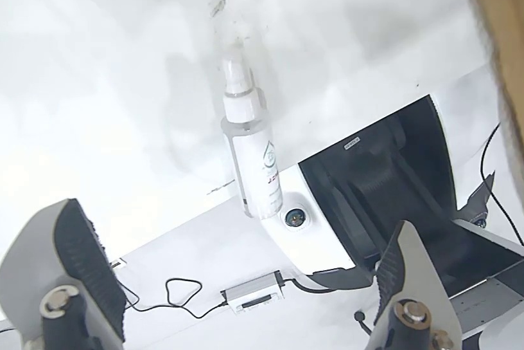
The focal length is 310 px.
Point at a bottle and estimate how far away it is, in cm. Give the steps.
Location: (244, 125)
Edges: (231, 50), (263, 218)
Apparent size = sqrt((263 - 231)^2 + (218 - 50)^2) = 171 px
Physical size ≈ 14.0 cm
Depth = focal length * physical size / apparent size = 310 * 14.0 / 171 = 25.4 cm
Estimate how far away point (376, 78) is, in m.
0.259
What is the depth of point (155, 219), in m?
0.310
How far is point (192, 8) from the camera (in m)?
0.203
